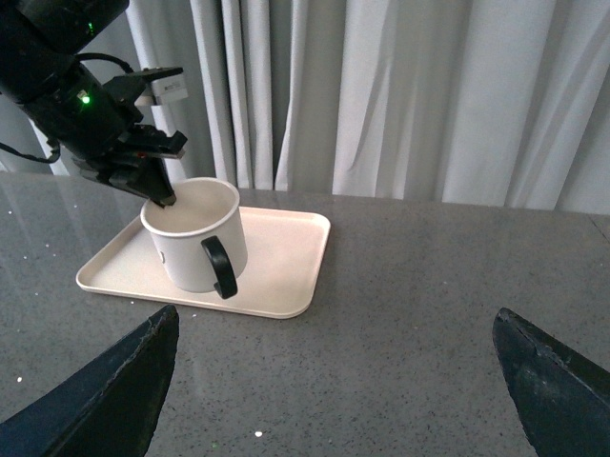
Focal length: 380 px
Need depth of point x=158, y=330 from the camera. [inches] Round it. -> 3in
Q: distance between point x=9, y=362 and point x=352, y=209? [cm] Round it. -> 49cm
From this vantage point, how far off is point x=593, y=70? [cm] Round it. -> 48cm
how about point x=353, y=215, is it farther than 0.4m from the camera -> yes
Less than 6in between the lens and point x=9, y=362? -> no
